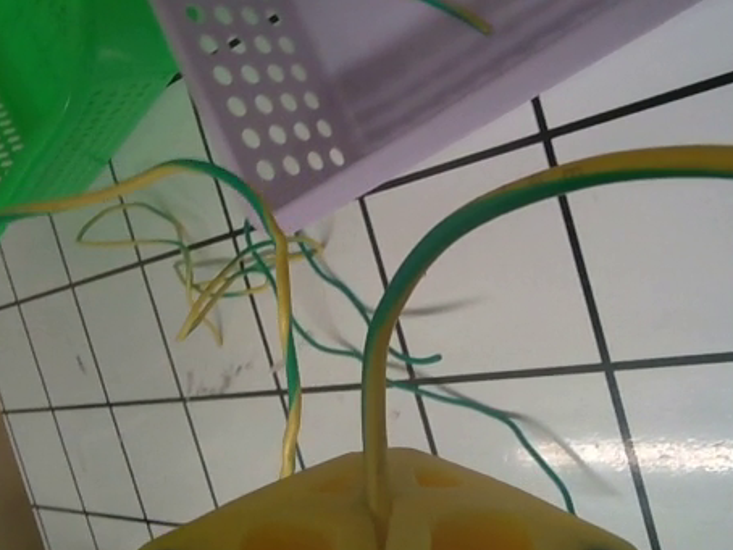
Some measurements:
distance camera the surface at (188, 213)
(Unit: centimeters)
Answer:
40.1 cm, roughly.
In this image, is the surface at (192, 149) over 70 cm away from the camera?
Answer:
Nope.
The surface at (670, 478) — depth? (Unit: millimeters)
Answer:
Estimated at 265 mm.
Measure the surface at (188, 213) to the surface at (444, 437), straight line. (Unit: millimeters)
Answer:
I get 208 mm.
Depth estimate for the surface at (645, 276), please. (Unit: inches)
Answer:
Around 9.9 in.
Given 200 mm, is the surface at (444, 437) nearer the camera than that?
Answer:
Nope.
